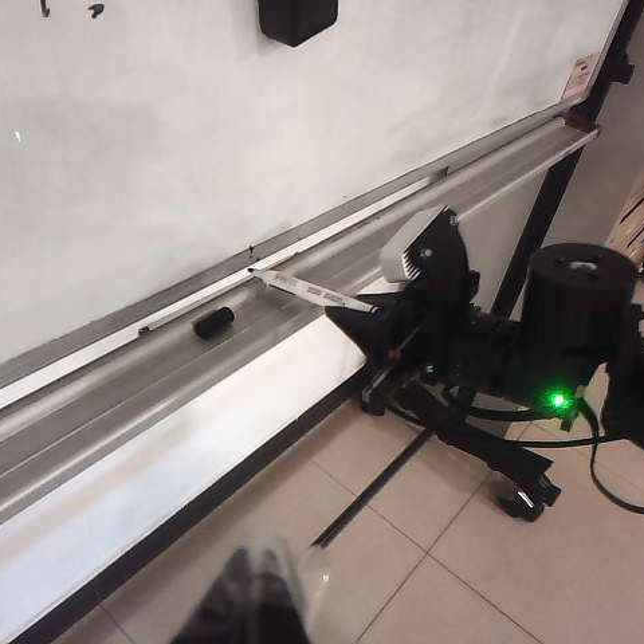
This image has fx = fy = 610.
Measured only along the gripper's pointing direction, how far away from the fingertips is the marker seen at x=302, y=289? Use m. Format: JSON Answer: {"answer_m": 0.405}
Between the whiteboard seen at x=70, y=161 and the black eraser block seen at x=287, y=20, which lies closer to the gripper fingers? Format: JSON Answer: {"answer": "whiteboard"}
